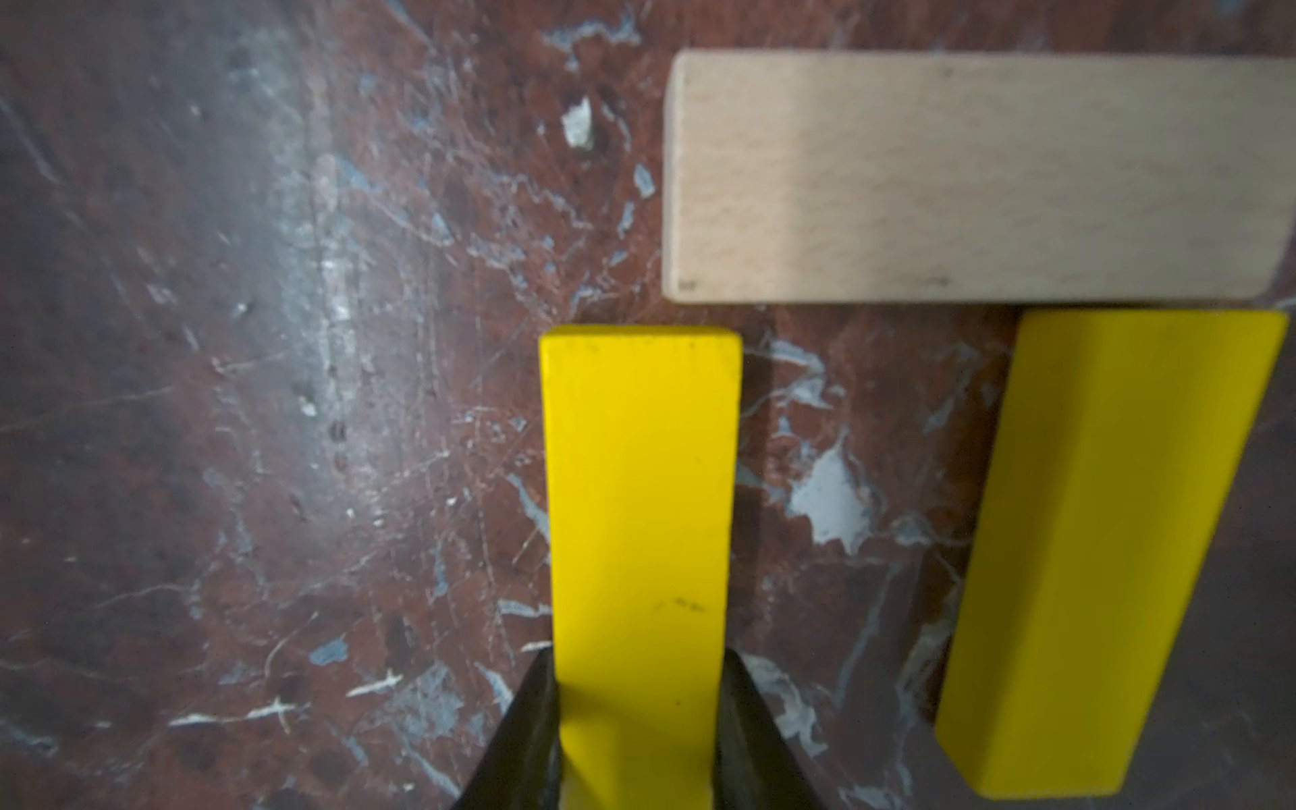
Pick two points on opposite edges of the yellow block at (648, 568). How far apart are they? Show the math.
Physical size ≈ 2.9 cm
Edges: (551, 568), (727, 568)
Size in the image = 727 − 551 = 176 px
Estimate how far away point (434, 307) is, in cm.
7.8
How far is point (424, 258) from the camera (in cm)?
7.6
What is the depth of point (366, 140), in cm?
7.1
